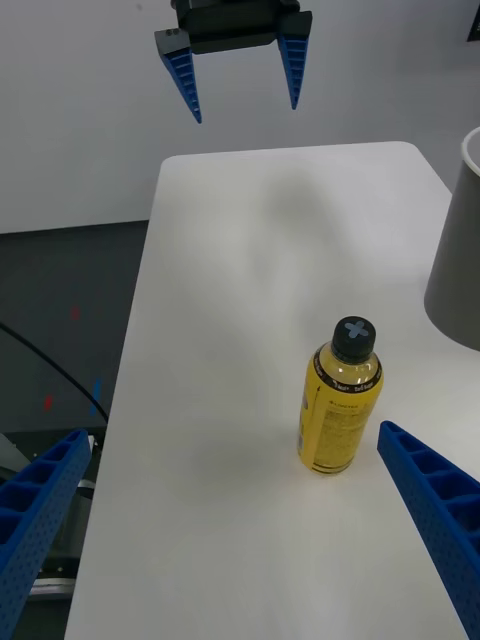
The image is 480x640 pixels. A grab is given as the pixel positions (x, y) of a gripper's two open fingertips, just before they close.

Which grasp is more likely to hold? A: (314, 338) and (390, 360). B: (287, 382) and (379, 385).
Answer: A

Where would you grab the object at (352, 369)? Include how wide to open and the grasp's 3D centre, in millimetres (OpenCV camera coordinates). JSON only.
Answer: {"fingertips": [[306, 358], [394, 363]], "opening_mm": 68, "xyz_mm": [89, 30, 307]}

